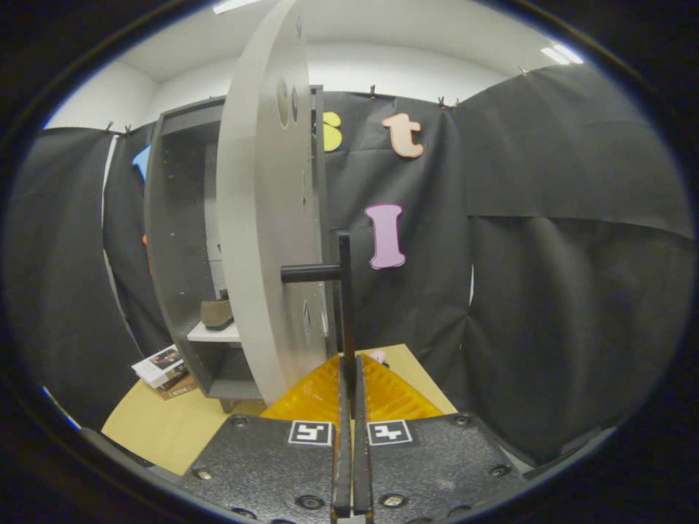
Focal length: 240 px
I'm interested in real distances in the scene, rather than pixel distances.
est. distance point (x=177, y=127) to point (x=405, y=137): 1.014 m
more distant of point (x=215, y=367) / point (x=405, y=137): point (x=405, y=137)
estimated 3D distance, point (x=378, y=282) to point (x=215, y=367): 0.798 m
